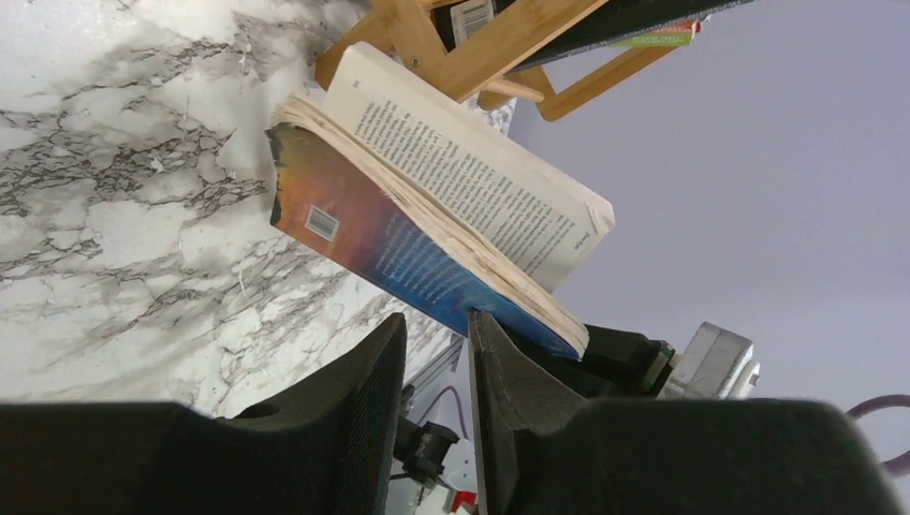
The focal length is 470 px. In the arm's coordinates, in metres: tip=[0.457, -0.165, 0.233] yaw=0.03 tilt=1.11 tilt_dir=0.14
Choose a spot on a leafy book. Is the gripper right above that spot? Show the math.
Leafy book: at (415, 195)
Where the gripper would land: (30, 159)
Error right in the image: about 0.085 m
Error up in the image: about -0.026 m
Image right, in the arm's axes = (cos(yaw), sin(yaw)) = (cos(0.03), sin(0.03)) = (1.000, 0.030)
Image up, in the arm's axes = (-sin(yaw), cos(yaw)) = (-0.030, 1.000)
Move = error right * image right + error up * image up = 0.085 * (1.000, 0.030) + (-0.026) * (-0.030, 1.000) = (0.086, -0.023) m
New position = tip + move = (0.457, -0.165) + (0.086, -0.023) = (0.543, -0.188) m
Length of the move = sqrt(0.086^2 + (-0.023)^2) = 0.089 m
Lined up (within 0.02 m)? 0.089 >= 0.02, so no
